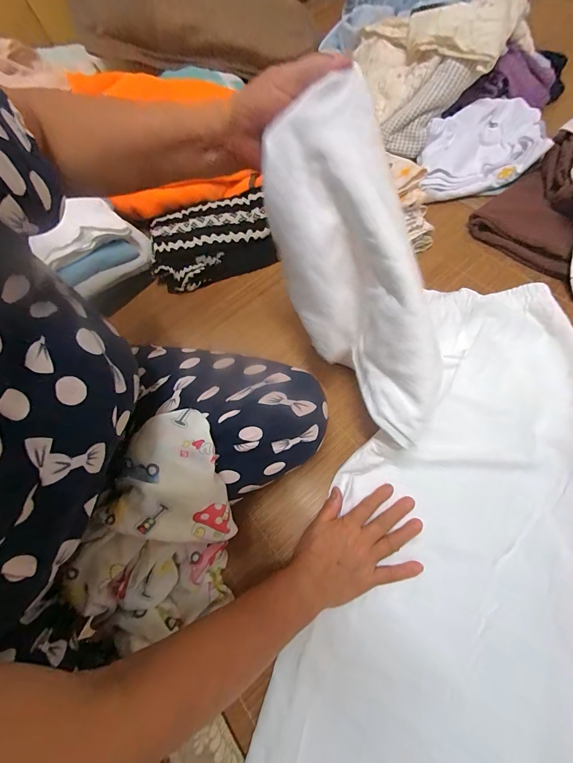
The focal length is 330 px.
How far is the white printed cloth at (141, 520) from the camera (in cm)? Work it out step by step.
Endpoints: (204, 417), (97, 630)
Actual size ≈ 27.2 cm
Apparent size = sqrt((204 - 97)^2 + (630 - 417)^2) = 238 px
Depth = focal length * actual size / apparent size = 330 * 27.2 / 238 = 37.7 cm
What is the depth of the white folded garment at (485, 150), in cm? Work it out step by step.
Endpoints: (423, 147), (550, 147)
Actual size ≈ 25.5 cm
Apparent size = 550 - 423 = 127 px
Depth = focal length * actual size / apparent size = 330 * 25.5 / 127 = 66.3 cm
